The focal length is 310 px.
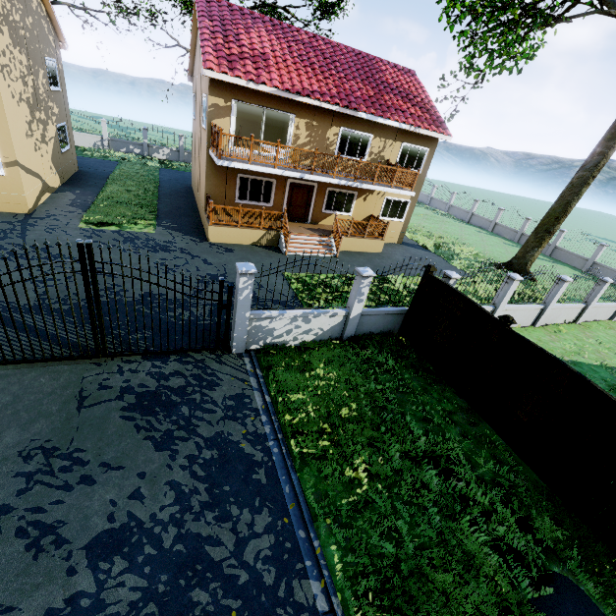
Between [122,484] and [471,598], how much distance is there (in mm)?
5692

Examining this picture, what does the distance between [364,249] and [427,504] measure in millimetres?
14497

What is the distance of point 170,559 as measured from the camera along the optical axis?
4.46m

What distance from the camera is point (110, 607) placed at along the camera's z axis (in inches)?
155

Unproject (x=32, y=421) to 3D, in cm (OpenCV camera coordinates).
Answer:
(-504, 209, 578)

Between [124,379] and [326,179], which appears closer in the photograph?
[124,379]

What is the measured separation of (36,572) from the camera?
4.08 m

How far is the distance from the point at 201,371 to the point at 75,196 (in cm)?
1525

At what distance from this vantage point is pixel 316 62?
16.3m

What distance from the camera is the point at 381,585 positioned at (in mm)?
4649

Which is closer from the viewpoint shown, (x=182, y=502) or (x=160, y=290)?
(x=182, y=502)

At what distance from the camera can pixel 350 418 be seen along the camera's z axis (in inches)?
284

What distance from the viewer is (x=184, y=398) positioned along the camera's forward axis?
6.91m

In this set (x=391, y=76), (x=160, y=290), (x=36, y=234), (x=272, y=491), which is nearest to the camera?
(x=272, y=491)

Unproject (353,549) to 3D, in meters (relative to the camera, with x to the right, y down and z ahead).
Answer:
(0.73, 3.89, 5.03)

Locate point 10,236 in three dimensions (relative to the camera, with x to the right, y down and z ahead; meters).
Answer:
(-10.93, -2.63, 11.63)

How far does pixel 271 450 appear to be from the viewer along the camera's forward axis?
6.27 metres

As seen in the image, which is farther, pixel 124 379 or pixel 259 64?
pixel 259 64

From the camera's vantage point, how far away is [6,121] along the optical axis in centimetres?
1192

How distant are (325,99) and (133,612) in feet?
57.6

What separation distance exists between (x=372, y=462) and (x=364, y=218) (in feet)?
52.4

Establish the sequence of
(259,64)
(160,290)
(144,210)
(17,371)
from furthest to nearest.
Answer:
1. (144,210)
2. (259,64)
3. (160,290)
4. (17,371)

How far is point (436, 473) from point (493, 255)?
70.5 feet
